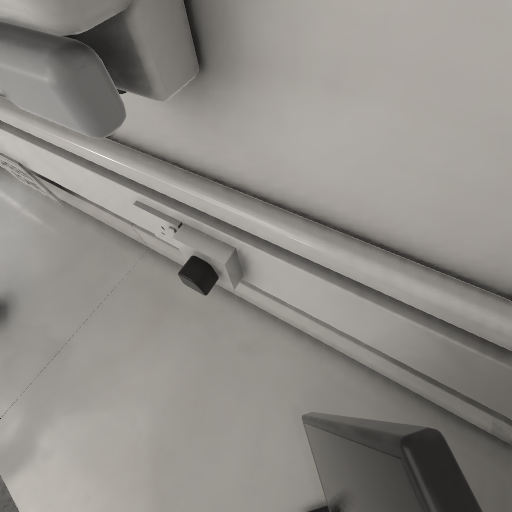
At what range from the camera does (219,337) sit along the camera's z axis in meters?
0.614

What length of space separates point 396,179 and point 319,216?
0.088 m

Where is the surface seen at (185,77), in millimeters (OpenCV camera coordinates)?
(-51, -129, 185)

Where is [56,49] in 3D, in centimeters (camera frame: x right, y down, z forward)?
(-10.1, -10.5, 13.0)

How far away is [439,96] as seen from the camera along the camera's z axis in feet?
0.449

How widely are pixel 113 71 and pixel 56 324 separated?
0.701 metres

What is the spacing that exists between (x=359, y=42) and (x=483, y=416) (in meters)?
0.591

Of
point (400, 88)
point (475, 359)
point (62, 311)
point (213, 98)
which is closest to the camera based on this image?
point (400, 88)

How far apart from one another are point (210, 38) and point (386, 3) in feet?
0.370

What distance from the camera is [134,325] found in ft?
2.107

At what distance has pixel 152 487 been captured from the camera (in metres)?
0.486

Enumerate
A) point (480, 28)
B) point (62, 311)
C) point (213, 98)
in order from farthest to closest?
point (62, 311)
point (213, 98)
point (480, 28)

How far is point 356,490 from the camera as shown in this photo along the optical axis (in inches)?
7.68

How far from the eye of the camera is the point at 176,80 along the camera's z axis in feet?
0.589

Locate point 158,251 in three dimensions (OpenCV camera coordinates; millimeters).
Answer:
(-277, -13, 729)

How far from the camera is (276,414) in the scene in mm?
530

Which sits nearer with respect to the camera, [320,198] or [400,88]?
[400,88]

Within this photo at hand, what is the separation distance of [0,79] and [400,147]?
10.06 inches

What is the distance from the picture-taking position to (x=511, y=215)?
0.545 feet

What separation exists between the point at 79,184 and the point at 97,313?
348 millimetres

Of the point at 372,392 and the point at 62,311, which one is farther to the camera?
the point at 62,311

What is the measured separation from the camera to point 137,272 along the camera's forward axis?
2.347ft

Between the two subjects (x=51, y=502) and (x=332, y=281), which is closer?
(x=332, y=281)
